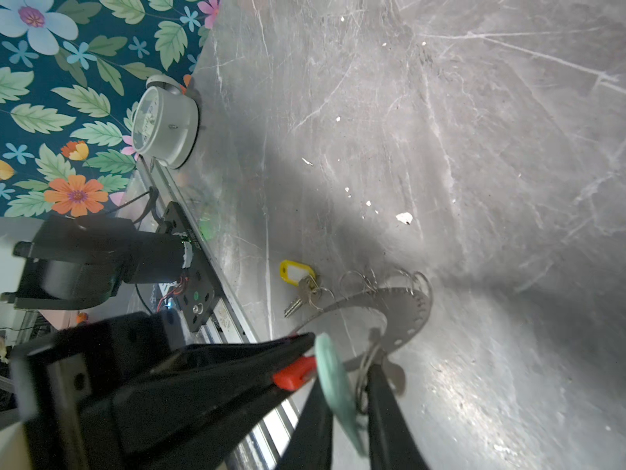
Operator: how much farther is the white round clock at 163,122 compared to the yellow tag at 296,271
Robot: approximately 15.3 cm
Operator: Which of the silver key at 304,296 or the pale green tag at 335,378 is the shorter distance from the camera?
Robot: the pale green tag
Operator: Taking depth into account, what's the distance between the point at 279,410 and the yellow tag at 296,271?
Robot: approximately 19.4 cm
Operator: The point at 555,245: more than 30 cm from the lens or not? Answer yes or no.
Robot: no
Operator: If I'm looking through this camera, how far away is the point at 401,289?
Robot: approximately 19.4 cm
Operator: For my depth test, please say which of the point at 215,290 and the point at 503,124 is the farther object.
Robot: the point at 215,290
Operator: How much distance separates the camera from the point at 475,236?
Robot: approximately 16.4 cm
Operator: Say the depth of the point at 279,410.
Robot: approximately 7.3 cm
